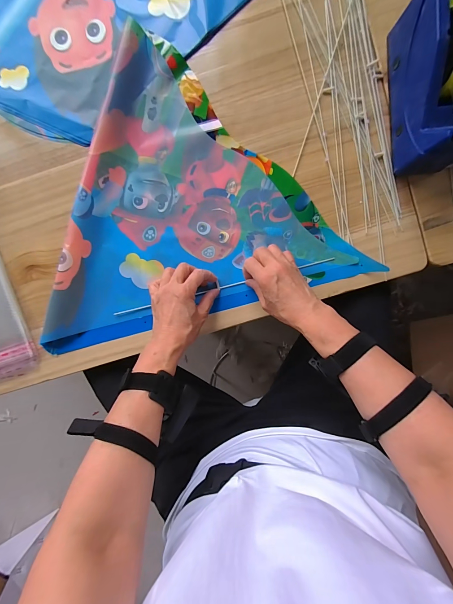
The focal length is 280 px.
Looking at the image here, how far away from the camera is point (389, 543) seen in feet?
0.879

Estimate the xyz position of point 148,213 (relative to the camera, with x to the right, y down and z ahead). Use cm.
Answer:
(-12.3, -14.0, 43.7)

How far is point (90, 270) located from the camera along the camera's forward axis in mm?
441

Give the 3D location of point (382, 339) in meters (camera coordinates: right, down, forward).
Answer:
(0.247, 0.059, 0.436)

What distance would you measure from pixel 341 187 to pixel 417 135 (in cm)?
10.5

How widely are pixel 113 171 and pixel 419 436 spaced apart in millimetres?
510

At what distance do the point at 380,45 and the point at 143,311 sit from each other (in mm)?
539

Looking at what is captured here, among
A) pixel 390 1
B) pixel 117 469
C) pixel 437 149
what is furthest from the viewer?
pixel 390 1

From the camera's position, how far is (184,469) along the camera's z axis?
1.401 ft

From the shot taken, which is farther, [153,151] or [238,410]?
[238,410]

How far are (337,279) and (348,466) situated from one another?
0.852ft

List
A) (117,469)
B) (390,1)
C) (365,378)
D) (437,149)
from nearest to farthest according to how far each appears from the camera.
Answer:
(117,469), (365,378), (437,149), (390,1)

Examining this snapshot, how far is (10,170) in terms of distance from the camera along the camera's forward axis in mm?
438

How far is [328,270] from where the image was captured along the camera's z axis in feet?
1.427

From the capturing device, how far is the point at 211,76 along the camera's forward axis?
41.8cm

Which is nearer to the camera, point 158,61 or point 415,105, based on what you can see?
point 415,105

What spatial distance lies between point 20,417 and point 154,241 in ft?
3.321

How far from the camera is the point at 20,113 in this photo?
1.384 feet

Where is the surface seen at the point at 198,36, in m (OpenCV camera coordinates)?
(-0.041, -0.397, 0.412)

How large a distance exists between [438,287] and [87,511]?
1098 mm

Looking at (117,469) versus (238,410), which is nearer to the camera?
(117,469)

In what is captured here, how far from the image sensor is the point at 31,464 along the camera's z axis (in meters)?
1.073

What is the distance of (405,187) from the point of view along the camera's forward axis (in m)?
0.423
